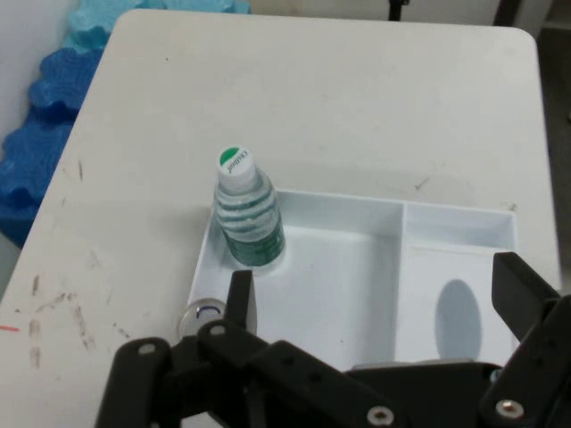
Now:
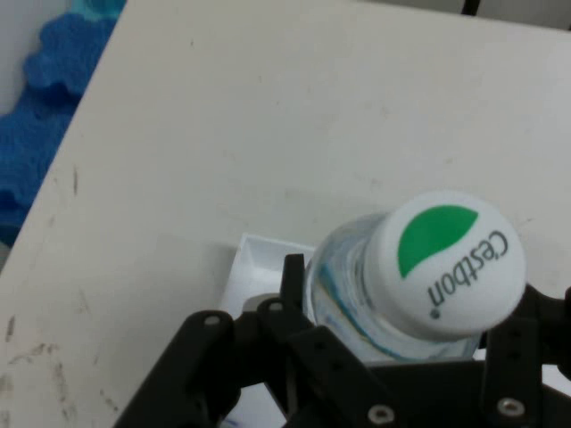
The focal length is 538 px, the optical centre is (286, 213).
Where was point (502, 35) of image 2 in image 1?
[413, 33]
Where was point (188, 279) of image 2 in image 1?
[178, 234]
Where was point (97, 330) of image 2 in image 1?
[107, 279]
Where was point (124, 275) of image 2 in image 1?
[126, 236]
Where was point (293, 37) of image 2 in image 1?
[249, 48]
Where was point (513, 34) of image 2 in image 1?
[422, 31]
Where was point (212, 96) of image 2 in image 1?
[187, 97]
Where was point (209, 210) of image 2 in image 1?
[191, 182]
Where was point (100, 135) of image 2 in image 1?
[98, 133]
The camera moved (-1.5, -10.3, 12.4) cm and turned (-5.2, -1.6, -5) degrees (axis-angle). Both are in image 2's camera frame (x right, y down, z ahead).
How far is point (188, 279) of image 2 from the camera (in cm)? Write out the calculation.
In image 1: (178, 234)
Lens distortion: small
Corrected for the turn = (178, 234) rotated by (5.2, 1.6, 5) degrees = (194, 176)
Shift in y = 176 − 279 = -103 px
Pixels from centre = 176 − 213 = -37 px
Depth = (focal length × move down − pixels from centre × move ahead) ÷ shift = (538 × (-10.3) − (-37) × 12.4) ÷ (-103) = (-5541.4 − (-458.8)) ÷ (-103) = -5082.6 ÷ (-103) = 49.3 cm
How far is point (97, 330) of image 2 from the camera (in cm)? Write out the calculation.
In image 1: (107, 279)
Lens distortion: small
Corrected for the turn = (107, 279) rotated by (5.2, 1.6, 5) degrees = (122, 215)
Shift in y = 215 − 330 = -115 px
Pixels from centre = 215 − 213 = 2 px
Depth = (focal length × move down − pixels from centre × move ahead) ÷ shift = (538 × (-10.3) − 2 × 12.4) ÷ (-115) = (-5541.4 − 24.8) ÷ (-115) = -5566.2 ÷ (-115) = 48.4 cm
